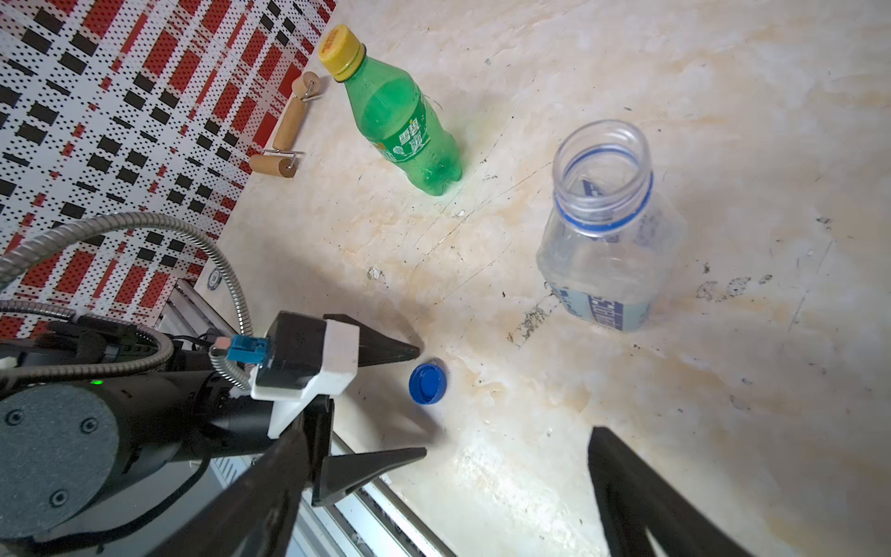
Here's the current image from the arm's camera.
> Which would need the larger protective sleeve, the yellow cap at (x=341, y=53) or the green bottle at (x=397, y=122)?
the green bottle
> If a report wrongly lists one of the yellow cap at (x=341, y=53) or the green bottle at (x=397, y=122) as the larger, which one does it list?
the yellow cap
